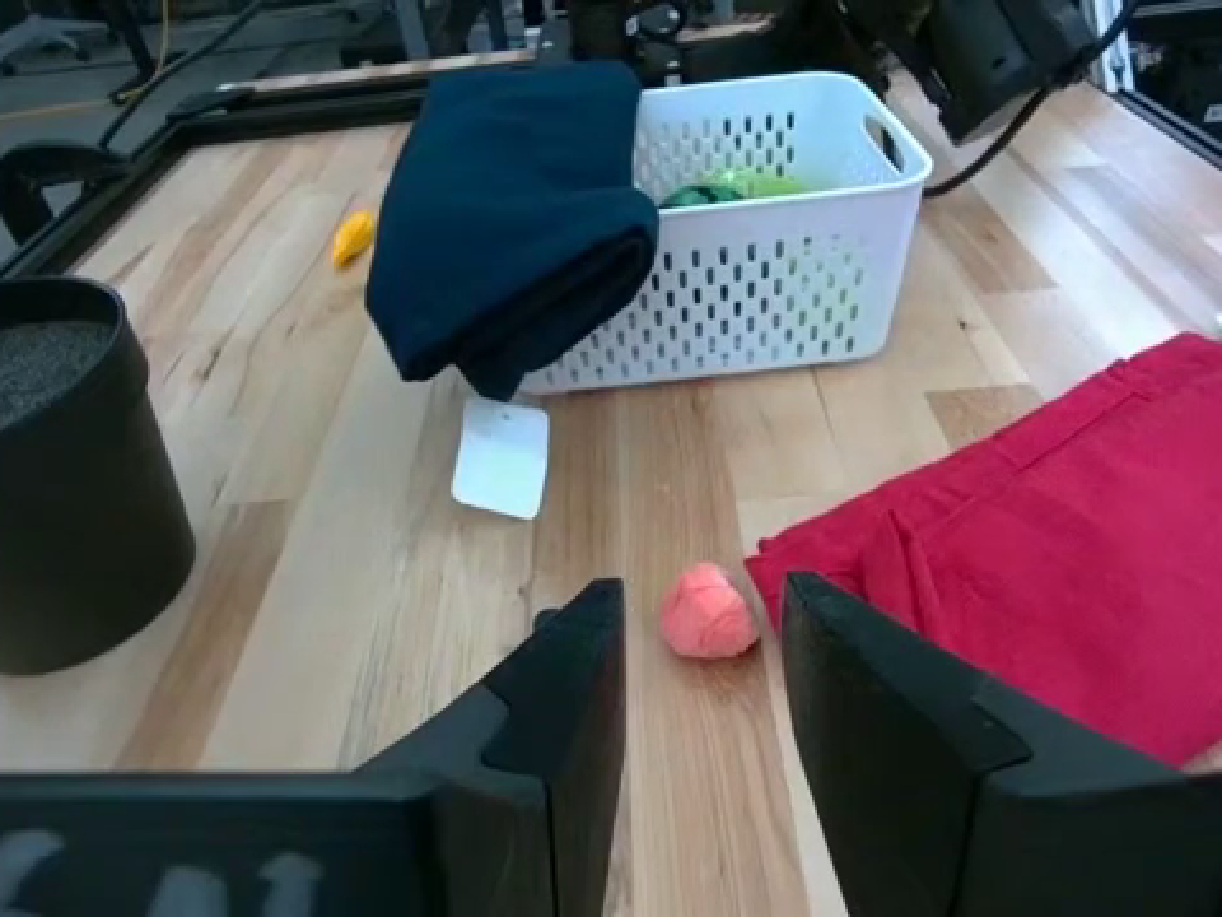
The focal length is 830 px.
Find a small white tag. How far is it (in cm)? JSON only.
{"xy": [497, 485], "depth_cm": 32.1}
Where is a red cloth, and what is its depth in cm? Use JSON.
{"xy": [1154, 548], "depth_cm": 26.6}
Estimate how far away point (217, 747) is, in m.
0.257
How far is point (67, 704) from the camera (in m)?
0.275
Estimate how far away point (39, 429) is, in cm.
23.2
